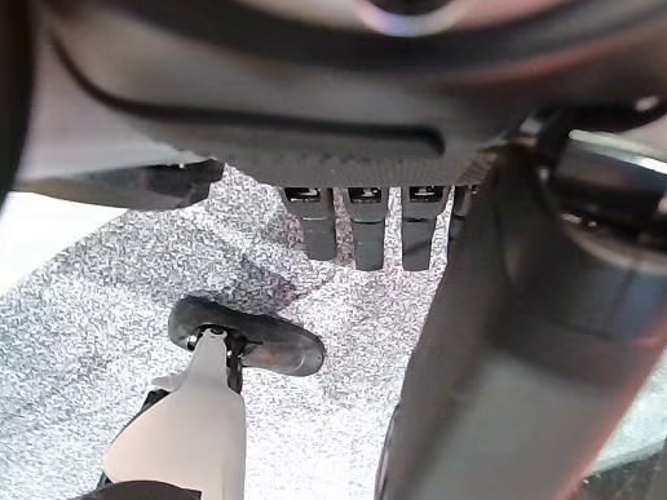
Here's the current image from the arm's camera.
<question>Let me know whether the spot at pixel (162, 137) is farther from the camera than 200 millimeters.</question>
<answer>No</answer>
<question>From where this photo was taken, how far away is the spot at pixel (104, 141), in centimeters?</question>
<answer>6.8</answer>
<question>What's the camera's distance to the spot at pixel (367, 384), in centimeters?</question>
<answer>57.0</answer>
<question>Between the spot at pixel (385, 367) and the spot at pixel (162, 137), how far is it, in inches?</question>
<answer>21.3</answer>
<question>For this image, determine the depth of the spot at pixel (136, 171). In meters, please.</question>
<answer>0.089</answer>
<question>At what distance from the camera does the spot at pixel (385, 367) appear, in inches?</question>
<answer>22.2</answer>
